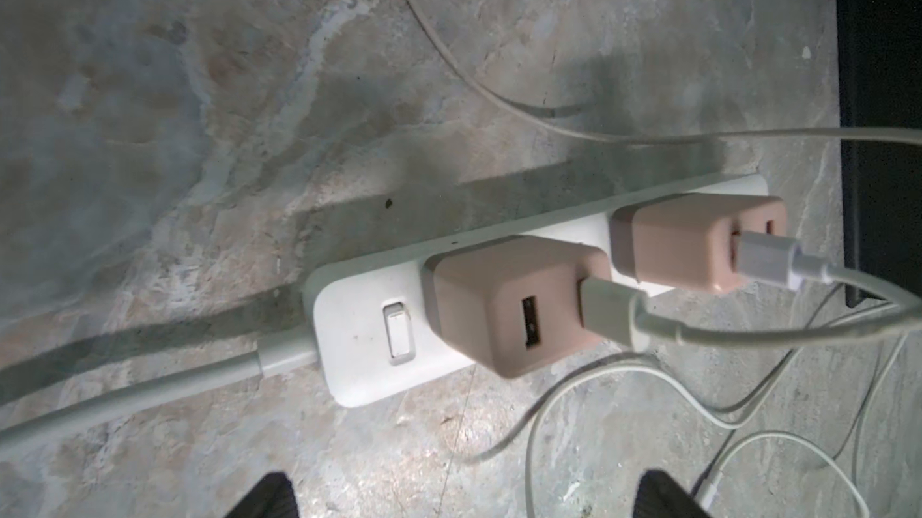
Prompt: Which sideways move, left or right, lines the gripper up with the white power strip at x=382, y=352?
Response: left

Prompt: Is the plug at x=499, y=289 beyond a 3.1 cm straight-line reach from the fingertips of the gripper? Write 1 for yes and 0 for no.
Response: 1

